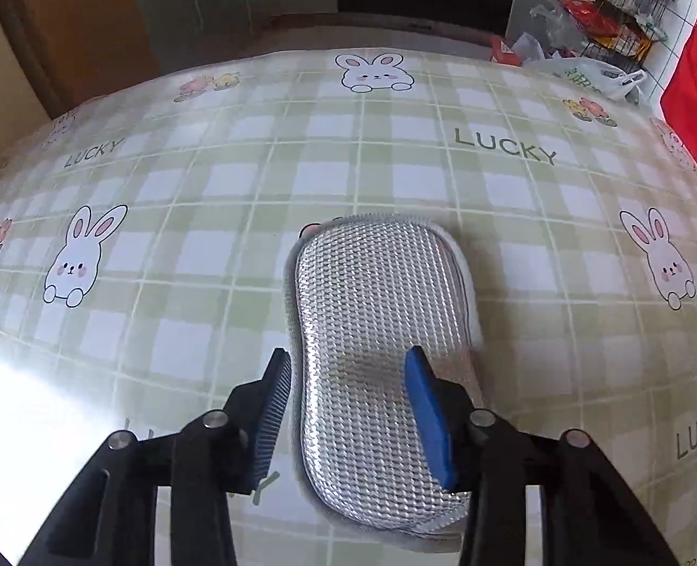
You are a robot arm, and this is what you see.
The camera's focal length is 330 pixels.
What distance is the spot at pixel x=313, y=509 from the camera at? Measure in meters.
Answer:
0.127
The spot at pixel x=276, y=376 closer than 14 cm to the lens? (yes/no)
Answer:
Yes
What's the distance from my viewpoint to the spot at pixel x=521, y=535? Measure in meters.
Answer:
0.041
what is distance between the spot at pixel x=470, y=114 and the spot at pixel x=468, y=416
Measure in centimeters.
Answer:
26.5
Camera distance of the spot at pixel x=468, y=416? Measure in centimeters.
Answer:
7.8
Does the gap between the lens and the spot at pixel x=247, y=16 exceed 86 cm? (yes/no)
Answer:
Yes
